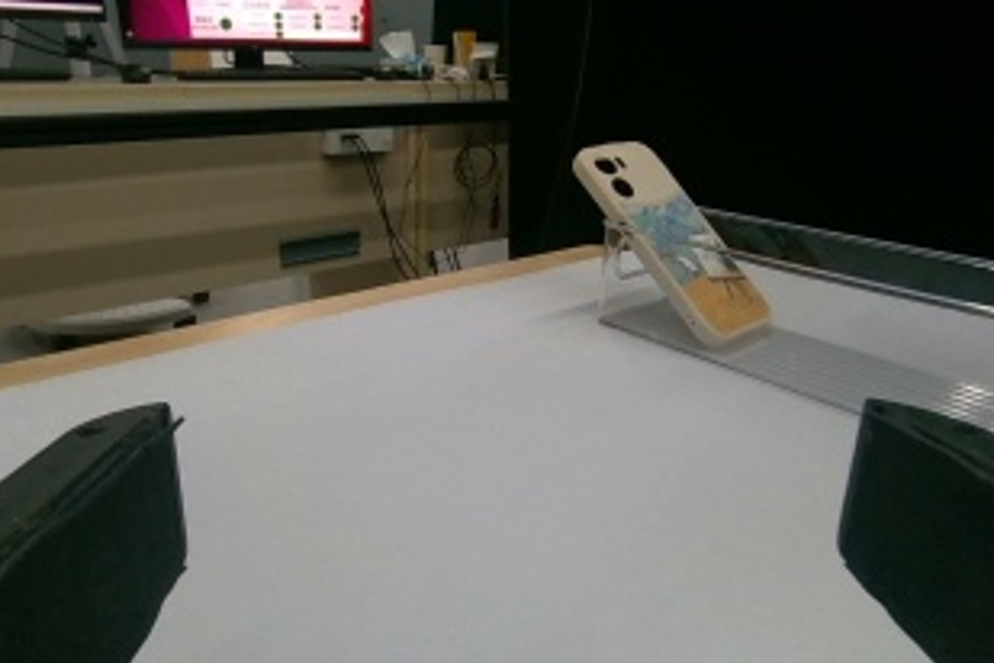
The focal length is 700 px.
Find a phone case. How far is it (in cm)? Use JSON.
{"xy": [722, 304], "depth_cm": 45.9}
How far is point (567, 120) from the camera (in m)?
1.471
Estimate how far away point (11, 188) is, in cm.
125.0
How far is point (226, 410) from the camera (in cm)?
37.8
